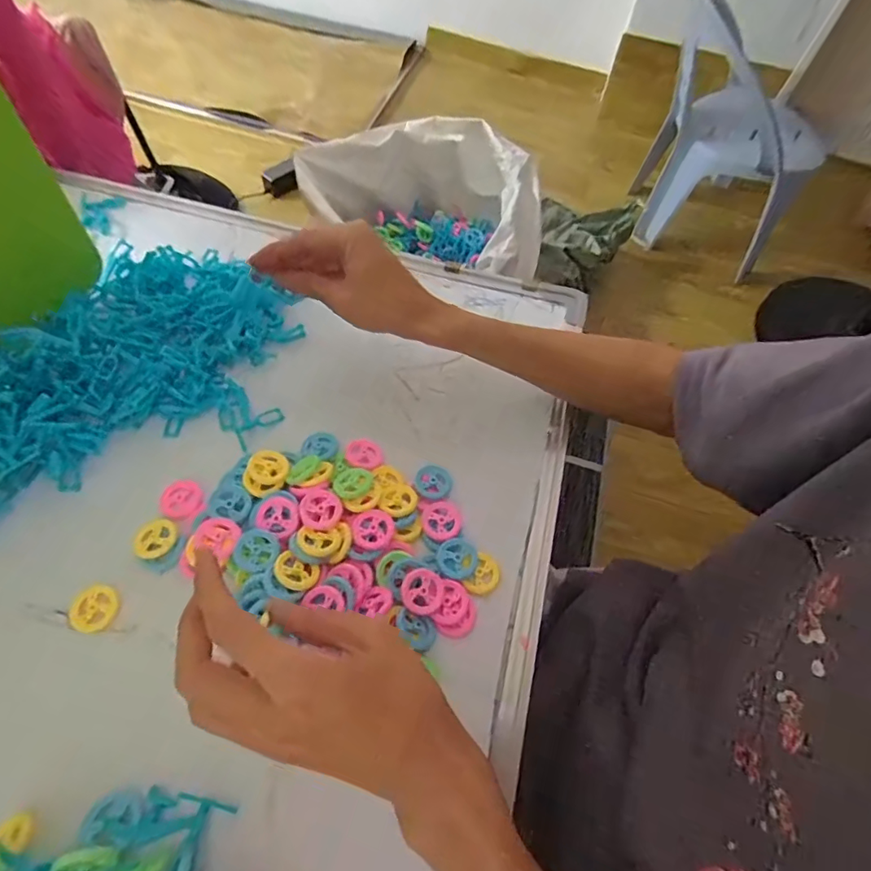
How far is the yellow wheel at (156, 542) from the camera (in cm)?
35.9
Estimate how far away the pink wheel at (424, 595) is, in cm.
35.0
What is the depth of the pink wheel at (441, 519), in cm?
38.2
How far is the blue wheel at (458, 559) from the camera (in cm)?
37.0
